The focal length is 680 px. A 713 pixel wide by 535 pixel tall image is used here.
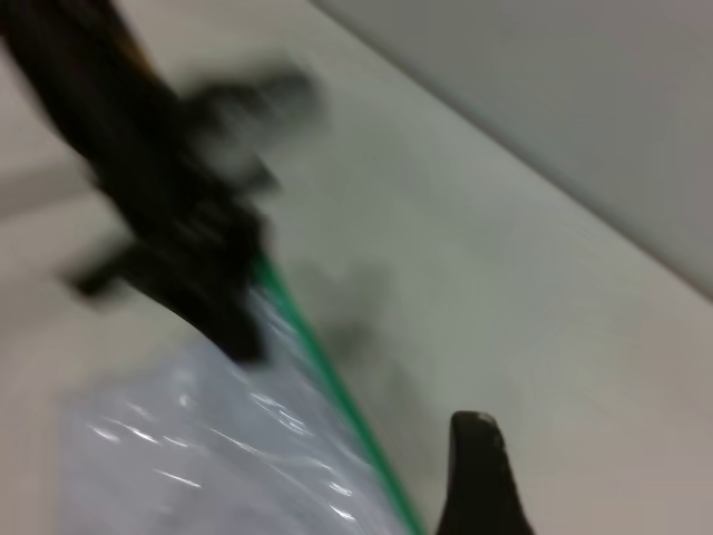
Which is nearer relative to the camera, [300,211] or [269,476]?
[269,476]

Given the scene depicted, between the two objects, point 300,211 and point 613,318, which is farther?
point 300,211

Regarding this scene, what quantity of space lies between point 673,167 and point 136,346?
14.85 inches

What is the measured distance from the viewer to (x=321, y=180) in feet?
1.746

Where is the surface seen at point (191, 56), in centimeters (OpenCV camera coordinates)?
(-15.1, -20.6, 64.7)

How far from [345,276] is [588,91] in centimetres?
20.4

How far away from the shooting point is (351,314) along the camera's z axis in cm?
46.0

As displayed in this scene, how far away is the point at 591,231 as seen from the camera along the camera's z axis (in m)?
0.469

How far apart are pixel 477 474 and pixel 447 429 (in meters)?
0.317

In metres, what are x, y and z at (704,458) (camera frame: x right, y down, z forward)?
(0.195, 0.102, 0.377)

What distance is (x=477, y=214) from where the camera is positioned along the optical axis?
48.8cm

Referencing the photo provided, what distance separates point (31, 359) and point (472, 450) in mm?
461

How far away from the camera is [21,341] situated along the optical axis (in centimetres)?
50.3

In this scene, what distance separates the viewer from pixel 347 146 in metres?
0.547

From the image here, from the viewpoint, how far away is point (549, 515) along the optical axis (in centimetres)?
37.5

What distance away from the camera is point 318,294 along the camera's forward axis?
473 millimetres

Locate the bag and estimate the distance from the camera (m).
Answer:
(191, 447), 0.432 m
